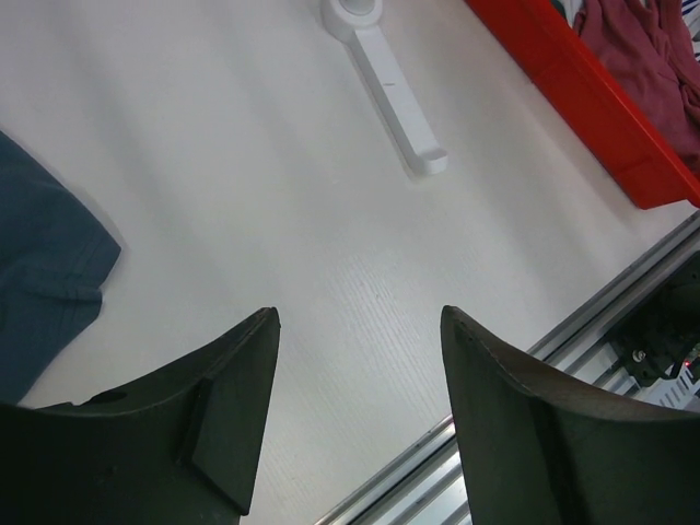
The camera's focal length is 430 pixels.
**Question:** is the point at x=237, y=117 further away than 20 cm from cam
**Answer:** Yep

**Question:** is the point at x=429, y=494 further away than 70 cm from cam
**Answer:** Nope

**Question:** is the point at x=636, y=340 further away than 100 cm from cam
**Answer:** Nope

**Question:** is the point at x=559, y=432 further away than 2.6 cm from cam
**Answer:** Yep

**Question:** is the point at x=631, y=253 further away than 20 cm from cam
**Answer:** Yep

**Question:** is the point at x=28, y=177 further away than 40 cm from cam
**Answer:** Nope

